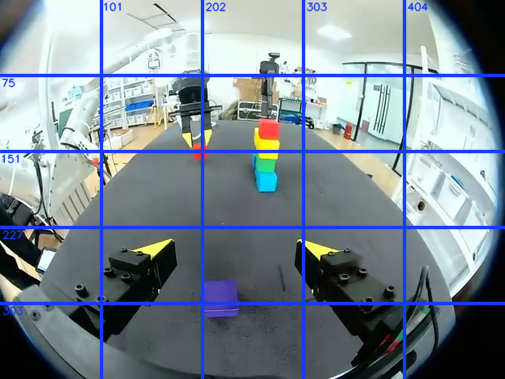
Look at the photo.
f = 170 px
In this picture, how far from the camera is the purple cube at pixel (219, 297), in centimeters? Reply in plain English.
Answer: I'd say 11 cm.
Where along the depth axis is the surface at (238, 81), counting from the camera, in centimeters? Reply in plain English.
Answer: It's 343 cm away.
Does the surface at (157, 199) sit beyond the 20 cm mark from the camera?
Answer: Yep.
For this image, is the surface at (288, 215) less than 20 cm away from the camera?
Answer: Nope.
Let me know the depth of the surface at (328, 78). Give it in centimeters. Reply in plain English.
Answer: I'd say 365 cm.
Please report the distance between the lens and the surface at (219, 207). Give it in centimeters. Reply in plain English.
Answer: It's roughly 26 cm from the lens.
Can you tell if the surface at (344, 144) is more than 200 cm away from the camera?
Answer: Yep.
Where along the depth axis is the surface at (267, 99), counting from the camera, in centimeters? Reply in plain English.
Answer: 241 cm.
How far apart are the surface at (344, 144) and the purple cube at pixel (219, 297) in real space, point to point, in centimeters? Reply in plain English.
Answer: Around 414 cm, point to point.
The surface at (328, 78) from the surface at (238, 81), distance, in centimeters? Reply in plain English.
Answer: About 268 cm, straight-line.
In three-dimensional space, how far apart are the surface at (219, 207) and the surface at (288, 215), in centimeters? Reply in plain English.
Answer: The distance is about 11 cm.
